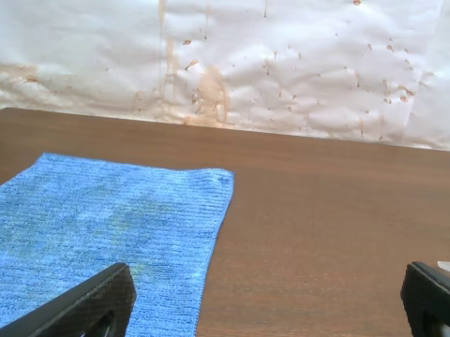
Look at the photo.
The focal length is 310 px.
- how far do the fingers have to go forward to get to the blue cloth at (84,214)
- about 8.4 inches
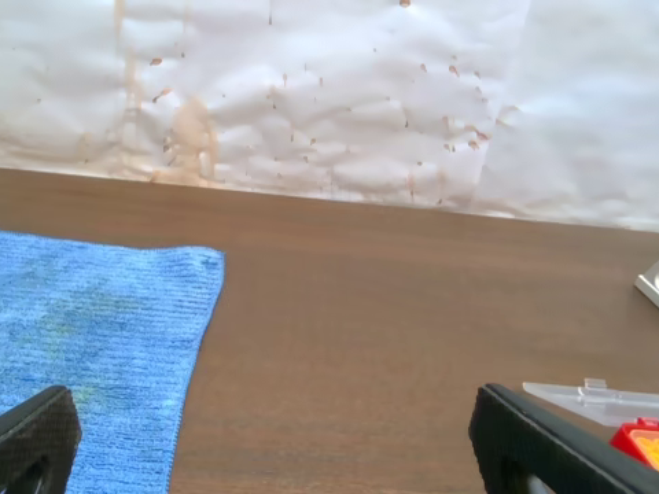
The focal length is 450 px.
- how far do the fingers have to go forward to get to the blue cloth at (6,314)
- about 8.4 inches
